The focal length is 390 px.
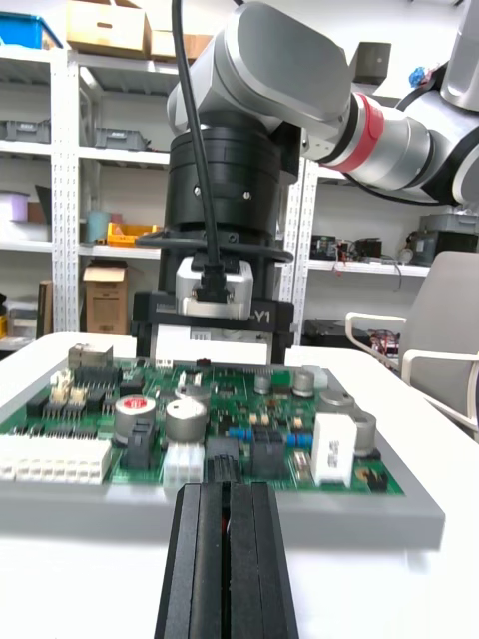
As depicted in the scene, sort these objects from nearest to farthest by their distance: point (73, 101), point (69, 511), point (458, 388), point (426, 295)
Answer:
1. point (69, 511)
2. point (458, 388)
3. point (426, 295)
4. point (73, 101)

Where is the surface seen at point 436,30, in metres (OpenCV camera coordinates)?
(1.397, -2.008, 2.699)

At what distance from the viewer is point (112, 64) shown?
2179 millimetres

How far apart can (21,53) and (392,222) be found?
102.93 inches

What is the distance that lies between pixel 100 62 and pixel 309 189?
1391 millimetres

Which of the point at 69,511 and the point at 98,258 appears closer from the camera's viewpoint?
the point at 69,511

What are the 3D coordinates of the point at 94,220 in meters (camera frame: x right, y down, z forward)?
(-0.896, -0.619, 2.467)

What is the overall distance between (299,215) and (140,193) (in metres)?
1.135

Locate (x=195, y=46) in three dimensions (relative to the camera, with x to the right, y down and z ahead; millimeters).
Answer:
(-223, -1478, 2106)

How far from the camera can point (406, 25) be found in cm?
268.2

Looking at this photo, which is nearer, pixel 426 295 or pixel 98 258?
pixel 426 295

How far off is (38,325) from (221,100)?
2342mm

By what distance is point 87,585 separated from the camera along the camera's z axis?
14.6 centimetres

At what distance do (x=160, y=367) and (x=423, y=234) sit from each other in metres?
2.918

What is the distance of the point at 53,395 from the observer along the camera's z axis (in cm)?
21.1

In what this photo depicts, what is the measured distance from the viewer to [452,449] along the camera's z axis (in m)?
0.491

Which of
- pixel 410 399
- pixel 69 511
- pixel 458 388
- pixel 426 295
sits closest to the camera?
pixel 69 511

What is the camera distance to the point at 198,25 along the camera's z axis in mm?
2571

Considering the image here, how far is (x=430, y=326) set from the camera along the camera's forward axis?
1.436 metres

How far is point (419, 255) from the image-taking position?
280.0 cm

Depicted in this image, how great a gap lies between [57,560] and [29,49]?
2.757 meters

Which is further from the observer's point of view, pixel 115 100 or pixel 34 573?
pixel 115 100

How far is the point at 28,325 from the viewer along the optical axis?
2518mm
